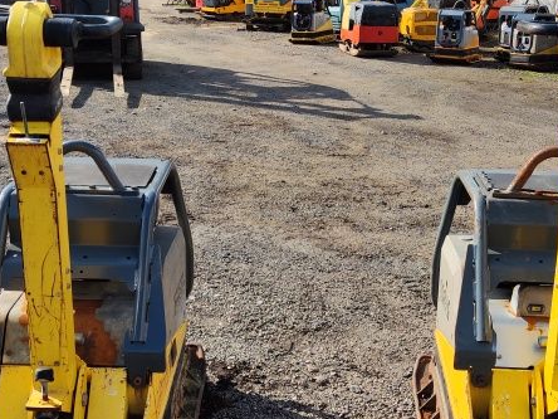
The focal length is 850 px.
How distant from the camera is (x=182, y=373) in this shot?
3.73 meters

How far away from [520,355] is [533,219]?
556 mm

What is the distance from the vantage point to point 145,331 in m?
3.08

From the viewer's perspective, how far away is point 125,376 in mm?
3108

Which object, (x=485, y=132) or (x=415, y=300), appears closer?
(x=415, y=300)

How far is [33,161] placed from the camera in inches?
105

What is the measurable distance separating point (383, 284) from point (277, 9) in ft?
50.5

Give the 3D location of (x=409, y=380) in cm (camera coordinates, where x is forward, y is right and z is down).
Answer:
(419, 64, 85)

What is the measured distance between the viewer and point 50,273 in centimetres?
282

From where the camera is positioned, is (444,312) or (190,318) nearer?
(444,312)

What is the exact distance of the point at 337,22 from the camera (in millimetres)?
19177

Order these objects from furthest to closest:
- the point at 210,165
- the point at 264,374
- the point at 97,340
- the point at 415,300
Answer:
the point at 210,165 → the point at 415,300 → the point at 264,374 → the point at 97,340

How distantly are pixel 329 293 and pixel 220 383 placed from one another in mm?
1376

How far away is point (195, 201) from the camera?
7104 millimetres

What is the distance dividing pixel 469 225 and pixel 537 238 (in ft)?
11.5

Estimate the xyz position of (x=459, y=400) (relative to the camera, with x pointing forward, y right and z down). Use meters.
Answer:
(3.19, 0.68, 0.72)

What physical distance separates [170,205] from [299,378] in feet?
9.25

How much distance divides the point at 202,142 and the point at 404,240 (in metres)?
3.52

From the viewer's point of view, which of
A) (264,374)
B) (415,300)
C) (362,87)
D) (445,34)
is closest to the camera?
(264,374)

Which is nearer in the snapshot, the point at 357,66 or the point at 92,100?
the point at 92,100

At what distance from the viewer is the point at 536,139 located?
10060 millimetres

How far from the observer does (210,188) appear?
7.55 meters

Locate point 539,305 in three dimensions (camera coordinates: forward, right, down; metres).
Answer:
(3.28, 1.00, 0.37)
